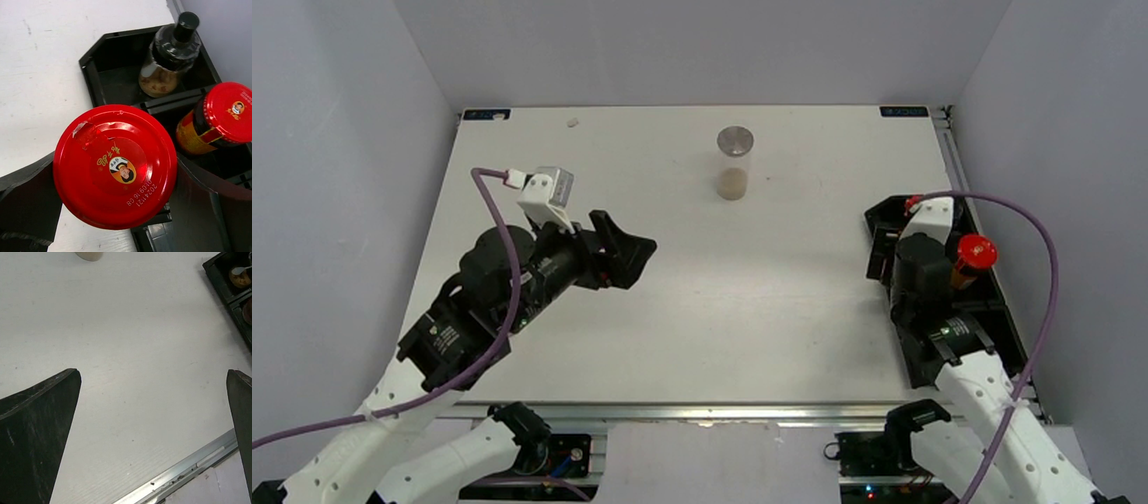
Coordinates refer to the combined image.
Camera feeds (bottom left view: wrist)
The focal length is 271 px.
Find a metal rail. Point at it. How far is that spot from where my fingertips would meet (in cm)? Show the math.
Where the fingertips would meet: pixel (152, 375), depth ≈ 14.9 cm
Metal rail: pixel (187, 469), depth ≈ 47.8 cm
Ahead = object depth - fingertip depth = 47.8 - 14.9 = 32.9 cm
Right of the fingertips ≈ 5.2 cm
Down from the fingertips ≈ 20.5 cm
Distance = √(ahead² + right² + down²) = √(32.9² + 5.2² + 20.5²) = 39.1 cm
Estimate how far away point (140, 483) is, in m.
0.432
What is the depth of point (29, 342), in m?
0.435
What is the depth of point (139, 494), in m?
0.425
